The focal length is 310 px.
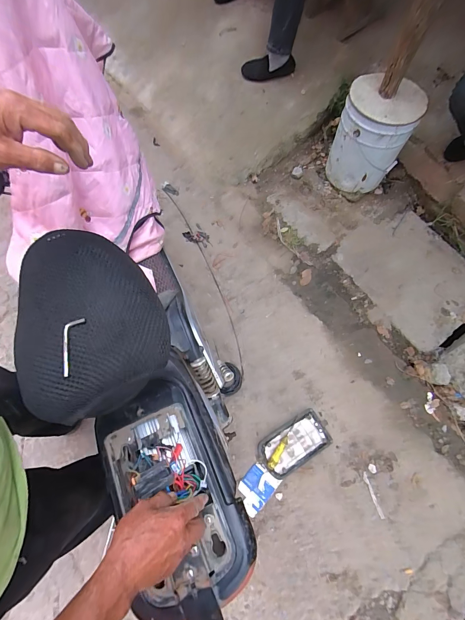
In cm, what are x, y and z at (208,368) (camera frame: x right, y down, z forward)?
(-6.6, 15.7, 82.5)

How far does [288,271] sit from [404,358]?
2.042ft

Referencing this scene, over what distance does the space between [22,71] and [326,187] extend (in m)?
1.351

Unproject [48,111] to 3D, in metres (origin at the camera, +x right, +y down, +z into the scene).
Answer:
(-0.204, -0.220, 0.340)

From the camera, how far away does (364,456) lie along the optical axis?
116.3 centimetres

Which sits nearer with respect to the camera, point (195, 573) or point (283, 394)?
point (195, 573)

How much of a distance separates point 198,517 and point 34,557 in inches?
9.85

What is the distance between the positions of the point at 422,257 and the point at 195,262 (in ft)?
3.557

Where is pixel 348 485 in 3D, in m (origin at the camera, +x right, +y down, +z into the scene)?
(0.427, 0.643, 1.125)

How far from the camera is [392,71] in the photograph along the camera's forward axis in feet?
3.873

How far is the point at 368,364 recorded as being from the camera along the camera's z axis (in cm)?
127.4

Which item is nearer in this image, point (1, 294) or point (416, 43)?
point (416, 43)

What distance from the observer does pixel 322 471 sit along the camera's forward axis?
1139 mm

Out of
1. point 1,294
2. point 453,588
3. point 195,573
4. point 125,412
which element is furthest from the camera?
point 1,294

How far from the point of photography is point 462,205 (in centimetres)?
145.4

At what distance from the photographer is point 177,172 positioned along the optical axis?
1.593 m

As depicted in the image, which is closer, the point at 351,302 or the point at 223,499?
the point at 223,499

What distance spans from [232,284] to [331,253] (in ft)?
1.621

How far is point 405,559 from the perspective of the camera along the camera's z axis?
1053 mm

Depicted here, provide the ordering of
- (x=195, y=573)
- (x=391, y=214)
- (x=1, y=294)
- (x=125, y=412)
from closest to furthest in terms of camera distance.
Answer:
(x=195, y=573) → (x=125, y=412) → (x=1, y=294) → (x=391, y=214)

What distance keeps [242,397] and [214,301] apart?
1.381 feet

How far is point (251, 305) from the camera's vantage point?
132.9 centimetres

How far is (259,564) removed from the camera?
3.388 feet
